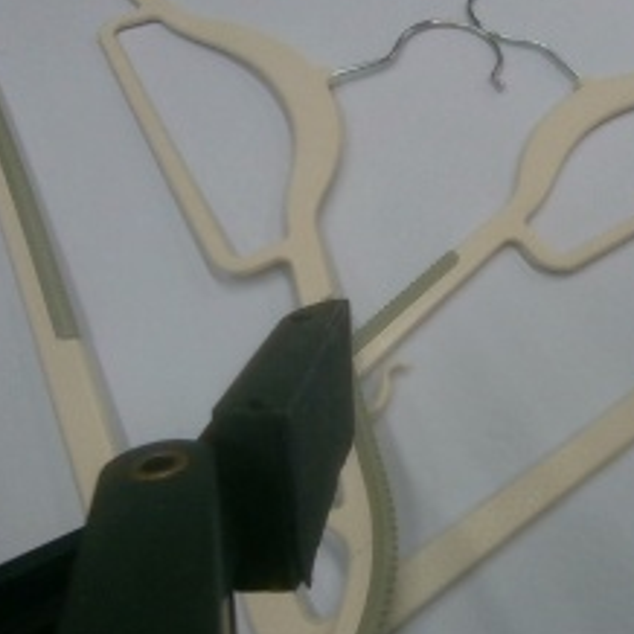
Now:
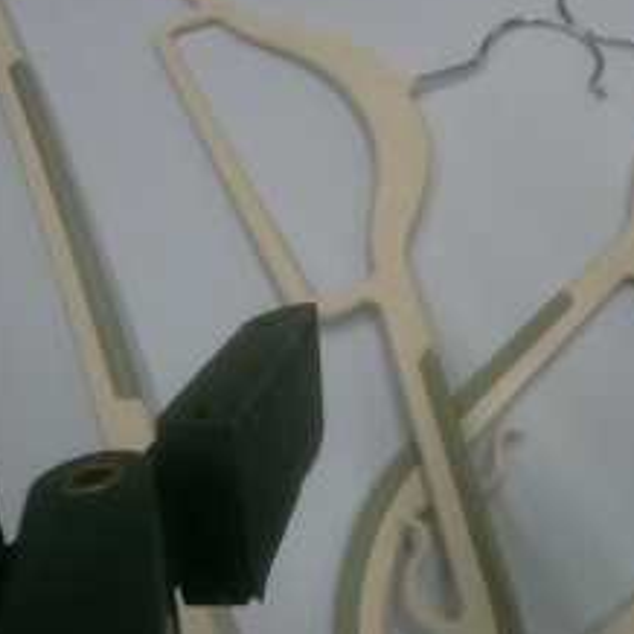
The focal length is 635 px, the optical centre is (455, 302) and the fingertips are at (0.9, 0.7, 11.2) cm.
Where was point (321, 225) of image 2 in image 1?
[243, 196]
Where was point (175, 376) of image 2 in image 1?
[109, 320]
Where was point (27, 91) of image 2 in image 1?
out of view
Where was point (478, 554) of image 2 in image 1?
[361, 461]
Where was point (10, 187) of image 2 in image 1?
out of view
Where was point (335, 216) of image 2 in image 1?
[256, 188]
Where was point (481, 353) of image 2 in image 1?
[374, 299]
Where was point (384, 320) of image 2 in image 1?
[294, 274]
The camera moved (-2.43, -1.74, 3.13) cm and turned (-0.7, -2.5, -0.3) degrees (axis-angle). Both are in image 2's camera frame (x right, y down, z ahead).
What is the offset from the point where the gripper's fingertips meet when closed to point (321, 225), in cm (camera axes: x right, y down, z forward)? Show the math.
Match in image 1: (243, 196)
Lens distortion: small
With the camera's turn undone = (243, 196) rotated by (0.7, 2.5, 0.3) degrees = (274, 188)
Shift in x = 274 - 321 = -47 px
Pixels from centre = 274 - 455 = -181 px
Depth = (focal length · move right - pixels from centre · move ahead) / shift = (635 · (-2.43) - (-181) · 3.13) / (-47) = (-1543.05 - (-566.53)) / (-47) = -976.52 / (-47) = 20.8 cm
Right of the camera = (x - centre x) · depth / focal length = (321 - 455) · 20.8 / 635 = -4.4 cm
Down from the camera = (y - centre y) · depth / focal length = (225 - 302) · 20.8 / 635 = -2.5 cm
From the fingertips = (right, down, depth) - fingertips = (-4.4, -2.5, 20.8) - (0.9, 0.7, 11.2) = (-5.3, -3.2, 9.6) cm
Between the fingers? no
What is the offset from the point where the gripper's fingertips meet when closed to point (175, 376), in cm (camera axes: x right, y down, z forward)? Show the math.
Match in image 1: (109, 320)
Lens distortion: small
With the camera's turn undone = (109, 320) rotated by (0.7, 2.5, 0.3) degrees = (144, 310)
Shift in y = 310 - 376 = -66 px
Pixels from centre = 310 - 302 = 8 px
Depth = (focal length · move down - pixels from centre · move ahead) / shift = (635 · (-1.74) - 8 · 3.13) / (-66) = (-1104.9 - 25.04) / (-66) = -1129.94 / (-66) = 17.1 cm
Right of the camera = (x - centre x) · depth / focal length = (175 - 455) · 17.1 / 635 = -7.5 cm
Down from the camera = (y - centre y) · depth / focal length = (376 - 302) · 17.1 / 635 = 2.0 cm
From the fingertips = (right, down, depth) - fingertips = (-7.5, 2.0, 17.1) - (0.9, 0.7, 11.2) = (-8.4, 1.3, 5.9) cm
Between the fingers? no
